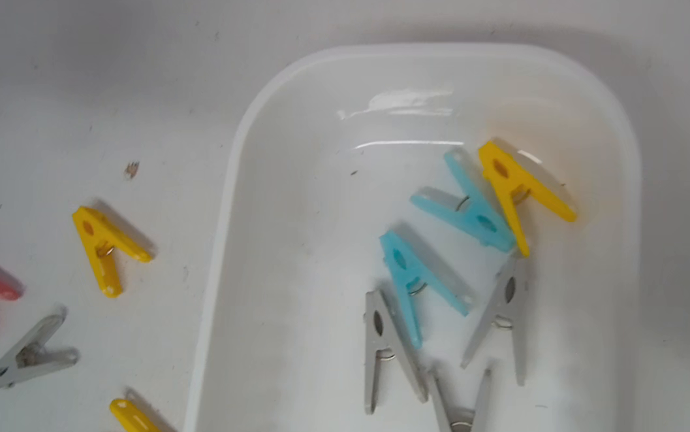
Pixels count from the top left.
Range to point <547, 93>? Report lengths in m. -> roughly 0.184 metres
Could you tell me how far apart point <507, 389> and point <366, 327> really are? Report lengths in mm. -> roughly 70 millimetres
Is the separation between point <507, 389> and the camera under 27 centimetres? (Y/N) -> Y
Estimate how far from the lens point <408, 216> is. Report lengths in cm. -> roughly 22.5 centimetres
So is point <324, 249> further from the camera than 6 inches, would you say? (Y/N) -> Y
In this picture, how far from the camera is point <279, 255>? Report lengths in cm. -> roughly 23.3 centimetres
